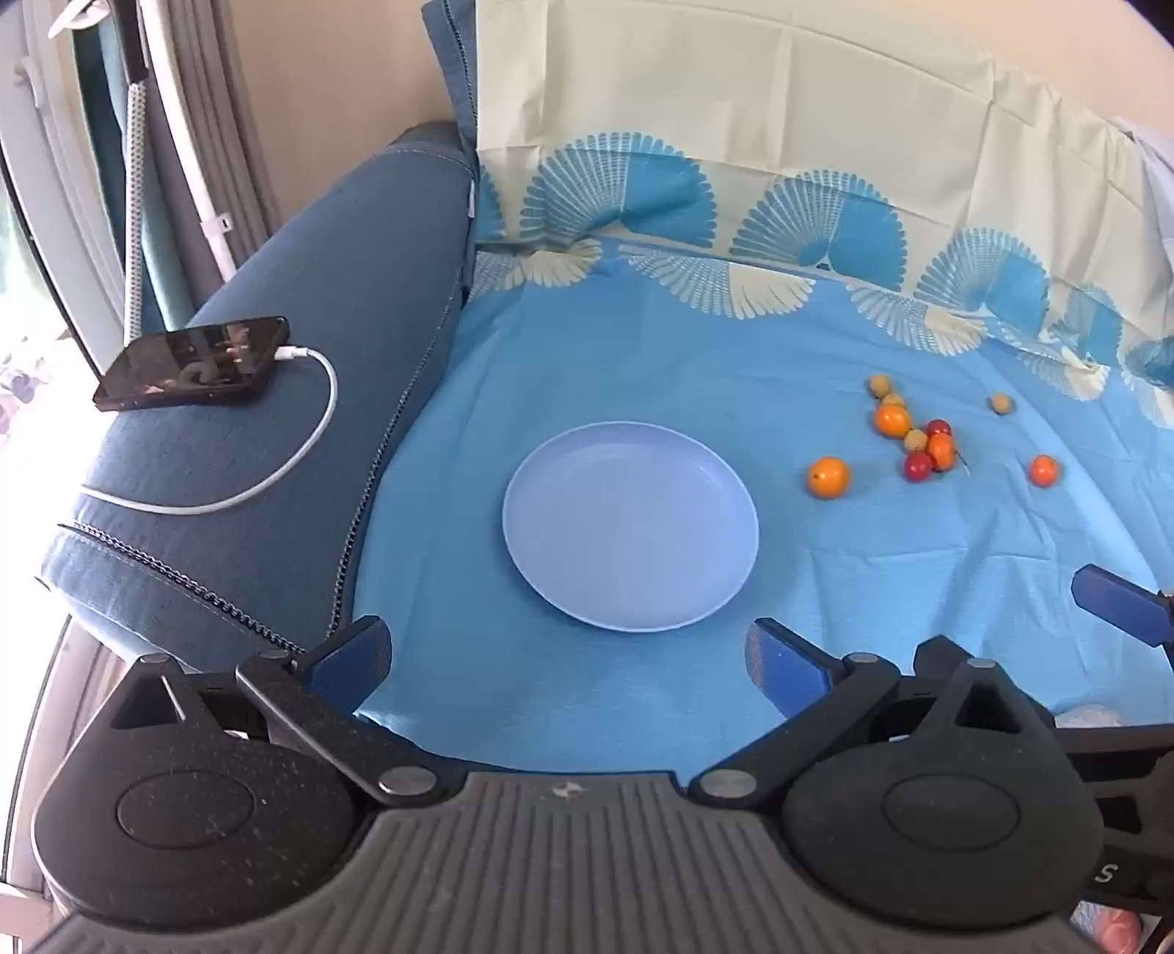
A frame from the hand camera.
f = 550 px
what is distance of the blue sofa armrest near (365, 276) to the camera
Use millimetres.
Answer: Approximately 420 mm.
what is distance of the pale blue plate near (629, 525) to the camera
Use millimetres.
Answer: Approximately 419 mm.
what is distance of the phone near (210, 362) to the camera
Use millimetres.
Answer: Approximately 295 mm.
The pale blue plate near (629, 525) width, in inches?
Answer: It measures about 7.6 in.
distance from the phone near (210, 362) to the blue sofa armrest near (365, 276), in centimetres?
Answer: 17.1 cm or so.
